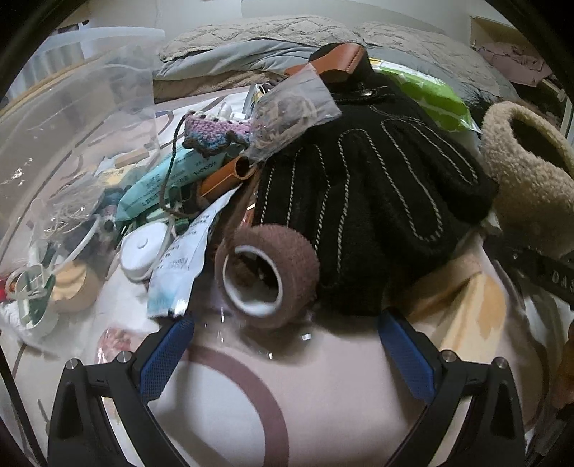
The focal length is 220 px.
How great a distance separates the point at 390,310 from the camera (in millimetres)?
99

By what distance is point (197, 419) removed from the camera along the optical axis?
87mm

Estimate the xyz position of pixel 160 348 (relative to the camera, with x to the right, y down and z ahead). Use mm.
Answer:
(-51, 41, 73)

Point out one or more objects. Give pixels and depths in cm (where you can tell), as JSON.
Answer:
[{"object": "white cover", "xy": [323, 395], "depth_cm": 9.5}, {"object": "black glove", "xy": [359, 201]}, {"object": "wooden block", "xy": [476, 309]}, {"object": "brown tape roll", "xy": [267, 274], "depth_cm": 10.2}, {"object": "clear box", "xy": [72, 125]}]

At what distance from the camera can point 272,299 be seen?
0.335 feet

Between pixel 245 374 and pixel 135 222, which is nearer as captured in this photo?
pixel 245 374

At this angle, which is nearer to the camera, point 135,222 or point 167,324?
point 167,324

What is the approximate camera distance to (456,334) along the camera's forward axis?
89 millimetres

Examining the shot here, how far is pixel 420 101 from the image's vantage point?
0.576 ft

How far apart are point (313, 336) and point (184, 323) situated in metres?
0.070

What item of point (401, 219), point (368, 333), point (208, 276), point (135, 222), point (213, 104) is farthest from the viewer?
point (213, 104)

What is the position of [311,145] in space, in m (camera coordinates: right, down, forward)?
(0.017, -0.065, 0.130)

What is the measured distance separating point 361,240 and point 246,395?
0.099 meters

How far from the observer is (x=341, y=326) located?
11.7cm

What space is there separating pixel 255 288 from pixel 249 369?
0.155 ft

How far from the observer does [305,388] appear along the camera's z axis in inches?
3.87

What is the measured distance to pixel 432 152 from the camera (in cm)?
9.5

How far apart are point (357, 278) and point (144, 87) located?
0.902ft
